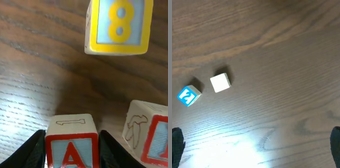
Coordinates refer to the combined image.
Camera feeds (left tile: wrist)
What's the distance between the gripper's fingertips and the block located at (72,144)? 1.4 cm
